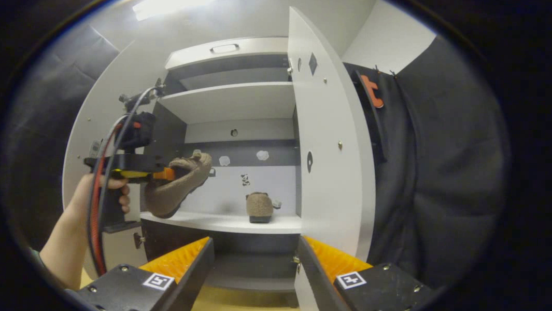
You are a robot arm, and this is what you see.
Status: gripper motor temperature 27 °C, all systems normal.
Is it the held slipper seen at column 180, row 183 or the point at column 393, row 122 that's closer to the camera? -> the held slipper seen at column 180, row 183
what depth is the point at column 217, row 162 at -> around 65.9 cm
what is distance of the point at column 295, row 90 to the camera -> around 43.0 cm
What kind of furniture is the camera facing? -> The camera is facing a white cabinet with open shelves.
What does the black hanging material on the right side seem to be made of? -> It seems to be made of fabric.
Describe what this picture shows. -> A wide-angle view shows a hand working a gripper that holds a brownish piece of footwear in front of a white cabinet, with another brownish item on a shelf.
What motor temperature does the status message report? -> 27 °C
